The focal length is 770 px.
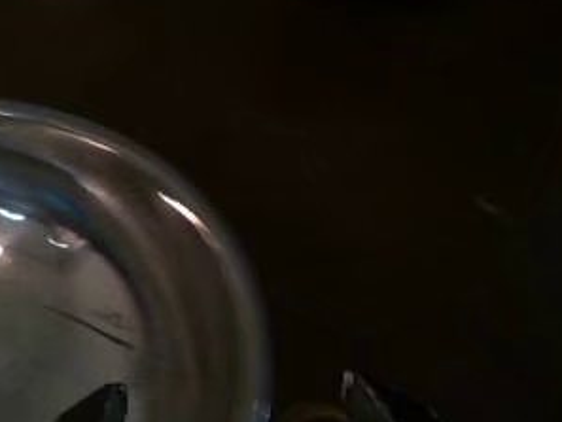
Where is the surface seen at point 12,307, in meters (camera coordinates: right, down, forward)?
(-0.067, 0.024, 0.186)

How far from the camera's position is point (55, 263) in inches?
7.97

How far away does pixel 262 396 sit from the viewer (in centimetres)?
18.5

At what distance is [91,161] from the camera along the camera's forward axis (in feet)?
0.702

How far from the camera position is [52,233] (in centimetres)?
21.1

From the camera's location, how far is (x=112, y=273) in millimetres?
205

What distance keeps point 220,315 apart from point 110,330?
3.3 cm

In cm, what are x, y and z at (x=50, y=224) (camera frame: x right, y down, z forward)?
(-6.5, 0.4, 21.3)

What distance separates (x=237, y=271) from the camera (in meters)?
0.212

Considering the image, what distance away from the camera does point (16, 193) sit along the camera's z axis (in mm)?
212

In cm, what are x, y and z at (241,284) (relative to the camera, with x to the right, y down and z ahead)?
(-1.1, 2.0, 20.9)

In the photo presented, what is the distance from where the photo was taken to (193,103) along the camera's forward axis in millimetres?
319

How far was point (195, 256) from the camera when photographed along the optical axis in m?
0.216
